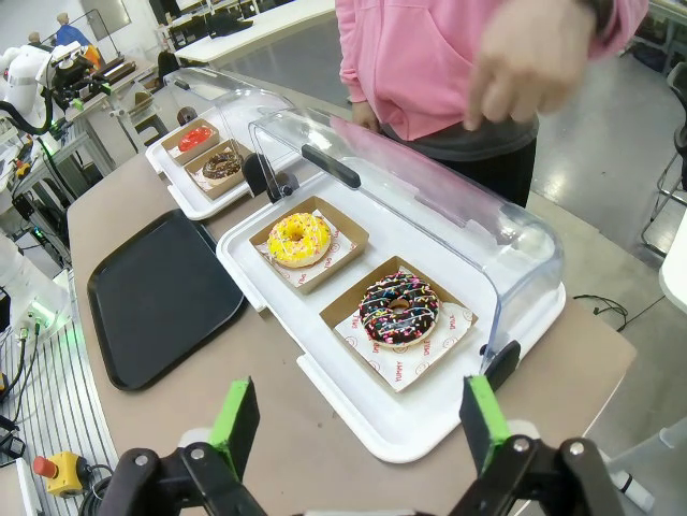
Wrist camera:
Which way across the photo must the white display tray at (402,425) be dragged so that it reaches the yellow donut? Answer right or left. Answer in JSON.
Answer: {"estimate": "left"}
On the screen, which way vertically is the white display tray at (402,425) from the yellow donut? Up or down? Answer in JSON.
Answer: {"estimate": "down"}
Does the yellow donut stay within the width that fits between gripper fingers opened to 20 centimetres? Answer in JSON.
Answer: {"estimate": true}
